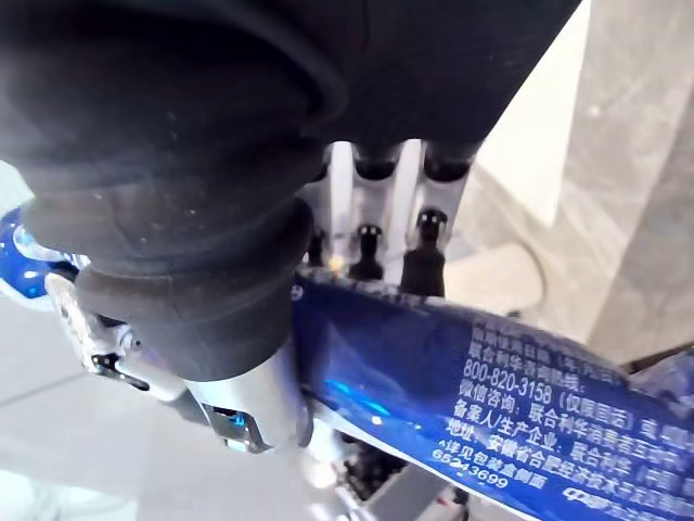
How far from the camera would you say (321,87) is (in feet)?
0.17

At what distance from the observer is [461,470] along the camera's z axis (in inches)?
3.03

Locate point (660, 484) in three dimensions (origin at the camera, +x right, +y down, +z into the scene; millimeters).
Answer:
(68, 45, 67)

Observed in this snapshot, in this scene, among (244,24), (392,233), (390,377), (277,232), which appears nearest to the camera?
(244,24)

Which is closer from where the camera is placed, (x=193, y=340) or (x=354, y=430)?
(x=193, y=340)

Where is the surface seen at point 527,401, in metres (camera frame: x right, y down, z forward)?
(0.043, 0.029, 0.075)

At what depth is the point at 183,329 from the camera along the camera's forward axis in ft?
0.20

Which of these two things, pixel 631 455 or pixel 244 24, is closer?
pixel 244 24

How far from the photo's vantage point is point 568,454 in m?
0.07

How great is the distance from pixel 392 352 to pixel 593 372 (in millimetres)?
47

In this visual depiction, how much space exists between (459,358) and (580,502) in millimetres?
39

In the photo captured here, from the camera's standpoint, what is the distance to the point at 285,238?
0.06 metres

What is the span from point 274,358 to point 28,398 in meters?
0.97

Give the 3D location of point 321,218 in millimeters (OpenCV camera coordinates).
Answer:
(-6, -20, 120)

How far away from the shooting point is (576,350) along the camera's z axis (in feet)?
0.27

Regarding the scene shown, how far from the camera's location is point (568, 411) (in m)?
0.07

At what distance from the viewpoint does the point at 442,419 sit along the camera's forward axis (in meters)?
0.08

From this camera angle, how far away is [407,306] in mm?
89

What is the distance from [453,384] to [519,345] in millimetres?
20

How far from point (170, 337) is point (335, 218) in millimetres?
74

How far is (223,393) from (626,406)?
0.09 m

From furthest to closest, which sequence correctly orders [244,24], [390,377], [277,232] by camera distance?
1. [390,377]
2. [277,232]
3. [244,24]
